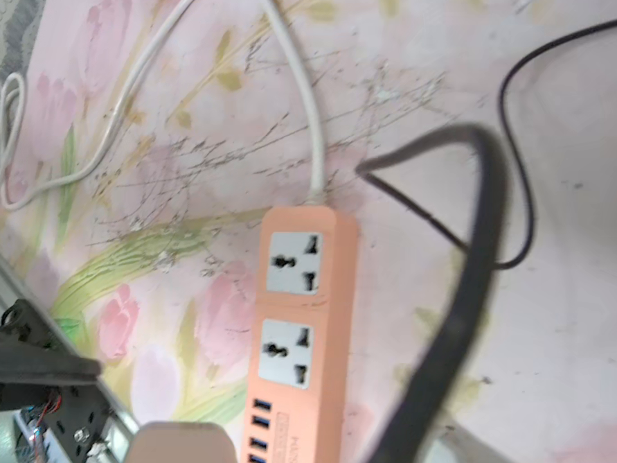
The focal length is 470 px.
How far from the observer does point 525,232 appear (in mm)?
264

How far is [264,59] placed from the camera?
357 mm

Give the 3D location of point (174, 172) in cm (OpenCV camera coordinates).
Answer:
(-11.3, -4.7, 38.5)

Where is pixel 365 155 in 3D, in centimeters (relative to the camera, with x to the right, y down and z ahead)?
(3.0, -4.1, 30.8)

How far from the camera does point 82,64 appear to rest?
47.6 centimetres

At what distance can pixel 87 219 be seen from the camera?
0.437 metres

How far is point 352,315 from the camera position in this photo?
296 millimetres

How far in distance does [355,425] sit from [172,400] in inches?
5.89

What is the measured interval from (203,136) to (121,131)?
0.111 m

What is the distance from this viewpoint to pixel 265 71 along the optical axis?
1.161ft

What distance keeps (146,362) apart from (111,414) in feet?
0.213

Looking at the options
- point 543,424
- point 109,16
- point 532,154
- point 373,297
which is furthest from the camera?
point 109,16

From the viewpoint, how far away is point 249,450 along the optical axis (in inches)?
10.90

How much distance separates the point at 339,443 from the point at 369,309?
0.076 meters

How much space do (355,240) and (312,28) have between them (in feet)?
0.462

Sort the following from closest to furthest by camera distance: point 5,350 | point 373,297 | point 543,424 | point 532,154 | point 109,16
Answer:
1. point 5,350
2. point 543,424
3. point 532,154
4. point 373,297
5. point 109,16

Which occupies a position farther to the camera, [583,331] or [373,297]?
[373,297]

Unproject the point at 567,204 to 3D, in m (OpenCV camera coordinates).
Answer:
(0.111, -0.010, 0.259)

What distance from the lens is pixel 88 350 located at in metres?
0.411

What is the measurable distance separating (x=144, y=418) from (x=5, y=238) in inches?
12.82

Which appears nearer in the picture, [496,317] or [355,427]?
[496,317]

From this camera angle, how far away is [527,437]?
24.9 centimetres

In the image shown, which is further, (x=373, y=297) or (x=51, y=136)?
(x=51, y=136)
